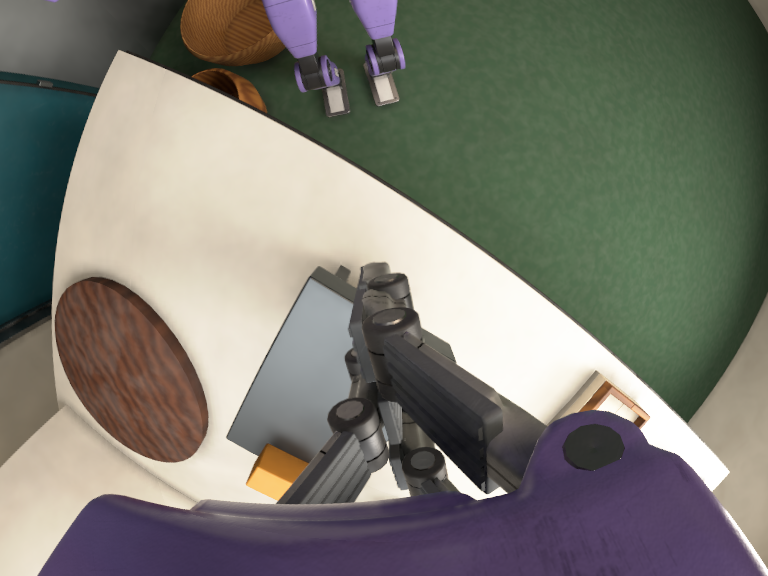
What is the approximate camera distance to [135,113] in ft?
1.166

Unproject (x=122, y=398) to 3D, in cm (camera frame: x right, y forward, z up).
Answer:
(-53.9, 48.5, -22.8)

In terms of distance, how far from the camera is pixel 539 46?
1.057 m

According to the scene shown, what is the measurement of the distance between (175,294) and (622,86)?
6.389 feet

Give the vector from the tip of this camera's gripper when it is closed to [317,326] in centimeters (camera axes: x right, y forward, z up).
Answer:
(-5.0, 8.8, 0.0)

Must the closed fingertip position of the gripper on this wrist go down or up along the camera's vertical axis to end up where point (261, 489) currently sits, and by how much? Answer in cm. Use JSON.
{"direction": "down", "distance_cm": 16.3}

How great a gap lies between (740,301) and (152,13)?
421.1cm

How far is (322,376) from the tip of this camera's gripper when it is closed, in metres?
0.121

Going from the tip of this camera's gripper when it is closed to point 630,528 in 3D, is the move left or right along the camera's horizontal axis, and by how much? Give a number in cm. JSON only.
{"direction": "right", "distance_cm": 2.0}

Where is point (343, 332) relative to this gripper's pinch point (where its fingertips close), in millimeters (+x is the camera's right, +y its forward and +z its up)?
(-31, 89, -4)

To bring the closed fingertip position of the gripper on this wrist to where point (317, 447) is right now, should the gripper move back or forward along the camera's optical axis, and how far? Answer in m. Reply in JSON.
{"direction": "forward", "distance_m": 0.127}

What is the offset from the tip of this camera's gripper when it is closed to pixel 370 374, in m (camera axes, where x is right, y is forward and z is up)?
(-0.006, -0.054, 0.003)

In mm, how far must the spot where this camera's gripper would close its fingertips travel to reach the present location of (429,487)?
68

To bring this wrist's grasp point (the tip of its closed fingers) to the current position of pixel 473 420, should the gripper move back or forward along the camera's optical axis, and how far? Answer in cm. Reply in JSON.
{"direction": "back", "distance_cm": 10.1}

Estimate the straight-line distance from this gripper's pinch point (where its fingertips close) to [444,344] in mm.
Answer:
128

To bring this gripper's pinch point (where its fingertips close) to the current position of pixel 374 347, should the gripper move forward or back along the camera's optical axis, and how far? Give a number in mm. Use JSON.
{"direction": "back", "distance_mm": 68}

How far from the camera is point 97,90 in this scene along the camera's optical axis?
818mm

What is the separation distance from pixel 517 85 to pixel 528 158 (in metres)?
0.336

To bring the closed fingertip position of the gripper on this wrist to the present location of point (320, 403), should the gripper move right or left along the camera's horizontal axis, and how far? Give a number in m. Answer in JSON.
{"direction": "left", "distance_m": 0.055}

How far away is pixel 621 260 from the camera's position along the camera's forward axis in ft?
4.457
